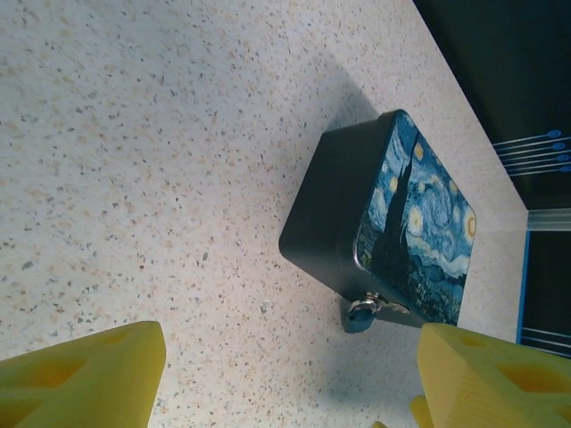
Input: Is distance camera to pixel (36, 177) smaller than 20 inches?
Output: yes
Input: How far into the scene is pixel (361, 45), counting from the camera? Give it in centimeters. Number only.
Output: 35.7
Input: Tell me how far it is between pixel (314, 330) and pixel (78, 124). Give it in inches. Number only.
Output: 9.0
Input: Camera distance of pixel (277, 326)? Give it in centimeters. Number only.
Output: 26.7
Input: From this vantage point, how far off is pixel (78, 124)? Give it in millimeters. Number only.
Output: 180
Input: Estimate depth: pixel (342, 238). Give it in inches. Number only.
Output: 8.8
